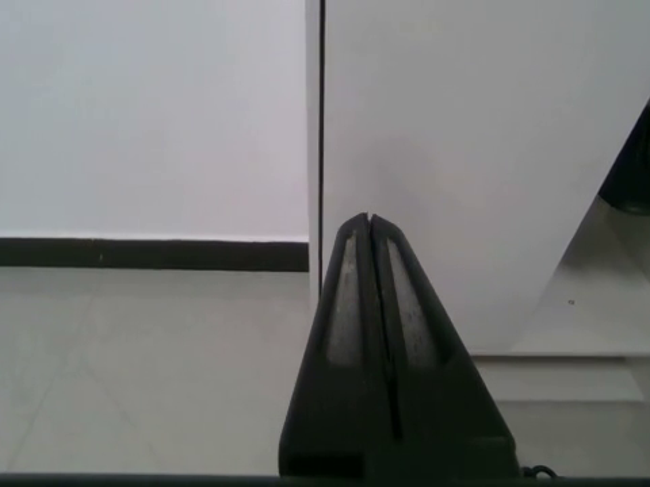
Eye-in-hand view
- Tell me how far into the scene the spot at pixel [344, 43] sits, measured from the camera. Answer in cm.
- It's roughly 27.2 centimetres from the lens.
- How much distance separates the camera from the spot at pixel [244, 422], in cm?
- Roughly 61.2 centimetres.
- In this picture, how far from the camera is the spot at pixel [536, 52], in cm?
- Roughly 28.0 centimetres from the viewpoint.
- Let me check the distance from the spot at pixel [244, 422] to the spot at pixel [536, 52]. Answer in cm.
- I'd say 55.4 centimetres.
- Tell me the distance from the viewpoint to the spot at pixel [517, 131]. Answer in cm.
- It's roughly 32.0 centimetres from the lens.
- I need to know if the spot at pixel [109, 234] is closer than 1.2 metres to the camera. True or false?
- True
